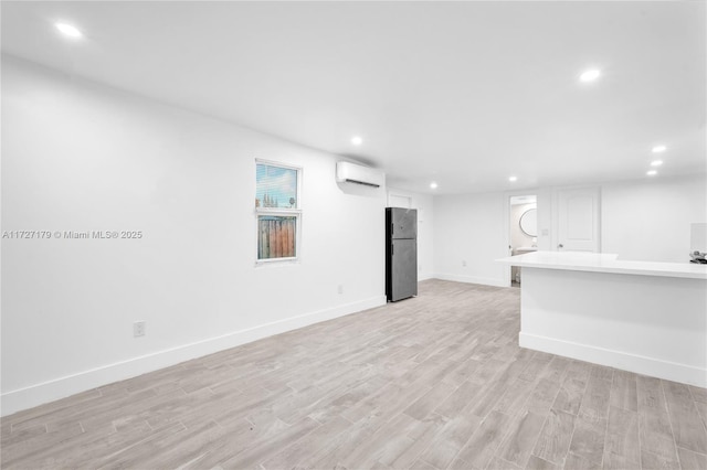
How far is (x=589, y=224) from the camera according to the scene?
20.0 ft

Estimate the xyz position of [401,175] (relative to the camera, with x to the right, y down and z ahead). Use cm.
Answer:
(89, -110, 557)

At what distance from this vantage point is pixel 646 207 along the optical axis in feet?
18.1

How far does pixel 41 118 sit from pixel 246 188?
5.12 ft

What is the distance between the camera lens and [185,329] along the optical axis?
109 inches

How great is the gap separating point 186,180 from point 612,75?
347 centimetres

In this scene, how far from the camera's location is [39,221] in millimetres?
2080

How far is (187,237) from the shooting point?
278 cm

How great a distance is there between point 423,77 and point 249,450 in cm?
259

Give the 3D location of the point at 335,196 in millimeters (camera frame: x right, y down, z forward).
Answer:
(-254, -531, 4180)

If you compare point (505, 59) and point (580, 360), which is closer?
point (505, 59)

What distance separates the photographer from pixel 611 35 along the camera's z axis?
1.67m

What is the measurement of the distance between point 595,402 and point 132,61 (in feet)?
13.0

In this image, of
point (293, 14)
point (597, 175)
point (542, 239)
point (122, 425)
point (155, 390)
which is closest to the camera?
point (293, 14)

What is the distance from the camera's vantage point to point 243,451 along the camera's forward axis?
64.1 inches

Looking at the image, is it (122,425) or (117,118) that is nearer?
(122,425)

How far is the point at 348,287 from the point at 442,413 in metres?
2.54

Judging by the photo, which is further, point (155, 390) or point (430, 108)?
point (430, 108)

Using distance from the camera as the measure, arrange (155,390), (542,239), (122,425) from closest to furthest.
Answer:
(122,425) < (155,390) < (542,239)

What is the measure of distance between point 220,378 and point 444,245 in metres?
6.62

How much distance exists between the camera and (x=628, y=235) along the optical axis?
224 inches

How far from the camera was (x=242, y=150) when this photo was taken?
10.5 feet

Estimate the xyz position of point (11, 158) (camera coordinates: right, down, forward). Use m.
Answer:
(-2.26, -0.51, 1.98)
